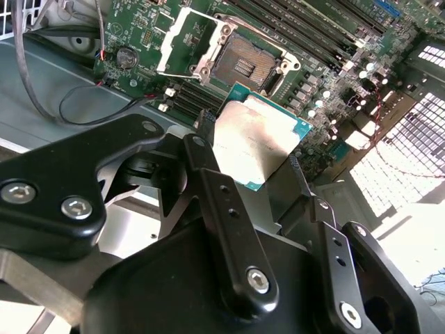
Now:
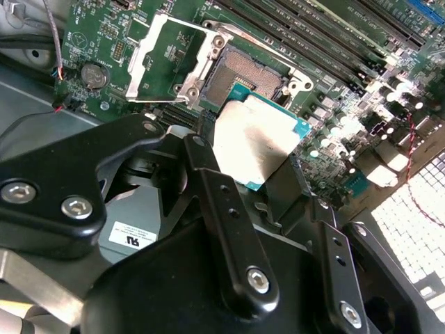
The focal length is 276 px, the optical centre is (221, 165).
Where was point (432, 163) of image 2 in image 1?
[395, 127]
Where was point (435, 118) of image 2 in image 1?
[399, 92]
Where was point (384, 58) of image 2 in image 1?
[354, 43]
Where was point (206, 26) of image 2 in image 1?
[216, 18]
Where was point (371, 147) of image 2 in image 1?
[349, 118]
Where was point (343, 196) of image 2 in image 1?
[328, 161]
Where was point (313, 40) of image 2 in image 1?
[300, 29]
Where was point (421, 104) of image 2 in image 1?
[386, 80]
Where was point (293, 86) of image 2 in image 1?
[285, 66]
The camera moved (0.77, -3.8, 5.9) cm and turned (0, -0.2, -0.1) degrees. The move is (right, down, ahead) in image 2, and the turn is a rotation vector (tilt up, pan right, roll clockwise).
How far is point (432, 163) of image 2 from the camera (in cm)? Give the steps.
In image 1: (395, 127)
Lens distortion: small
With the camera's turn undone = (395, 127) rotated by (0, 0.2, 0.1) degrees = (396, 127)
Shift in x = 396 - 432 = -36 px
Pixels from centre = 396 - 221 = 175 px
Depth = (focal length * move right - pixels from centre * move ahead) / shift = (276 * 0.77 - 175 * 5.9) / (-36) = (212.52 - 1032.5) / (-36) = -819.98 / (-36) = 22.8 cm
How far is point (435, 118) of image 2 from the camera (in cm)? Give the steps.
In image 1: (399, 92)
Lens distortion: small
With the camera's turn undone = (399, 92) rotated by (0, 0.2, 0.1) degrees = (400, 92)
Shift in x = 400 - 435 = -35 px
Pixels from centre = 400 - 221 = 179 px
Depth = (focal length * move right - pixels from centre * move ahead) / shift = (276 * 0.77 - 179 * 5.9) / (-35) = (212.52 - 1056.1) / (-35) = -843.58 / (-35) = 24.1 cm
